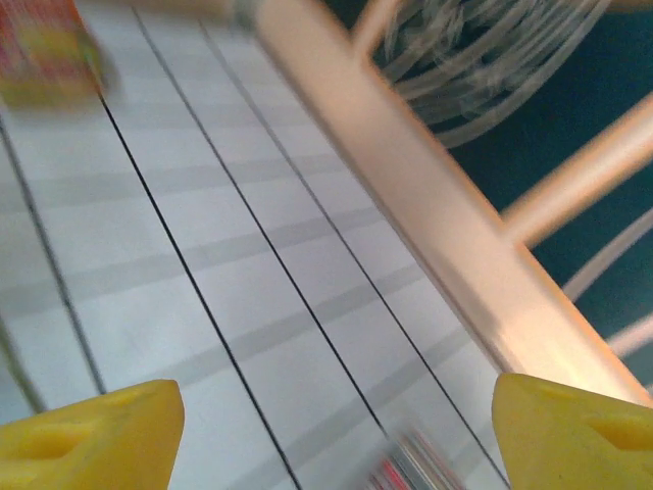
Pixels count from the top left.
Need depth of the thin credit cards at pixel (409, 476) from the camera.
Options: 18.8 inches | 26.6 inches | 13.2 inches
Answer: 13.2 inches
Need depth of the spot at pixel (93, 297) from the camera.
Options: 43.1 inches | 23.4 inches | 12.7 inches
Answer: 12.7 inches
Need depth of the spot at pixel (107, 65) from the camera.
Options: 18.3 inches | 4.1 inches | 8.7 inches
Answer: 18.3 inches
Need depth of the spot at pixel (410, 183) from the camera.
Options: 22.8 inches | 89.0 inches | 45.0 inches | 176.0 inches
Answer: 22.8 inches
